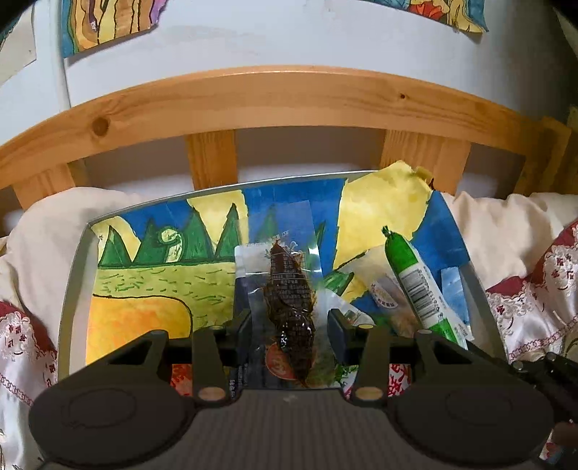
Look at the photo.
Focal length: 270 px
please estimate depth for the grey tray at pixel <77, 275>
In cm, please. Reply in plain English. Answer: Around 20.3 cm.
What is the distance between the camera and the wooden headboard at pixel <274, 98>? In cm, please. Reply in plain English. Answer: 20.0 cm.
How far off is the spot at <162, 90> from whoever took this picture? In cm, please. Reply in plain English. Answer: Depth: 17.9 cm.
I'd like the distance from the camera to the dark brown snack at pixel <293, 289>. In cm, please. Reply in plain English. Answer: Maybe 16.1 cm.
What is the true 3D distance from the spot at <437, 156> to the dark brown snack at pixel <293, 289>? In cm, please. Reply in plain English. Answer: They're about 22.4 cm apart.
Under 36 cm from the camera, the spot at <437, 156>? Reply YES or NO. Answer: YES
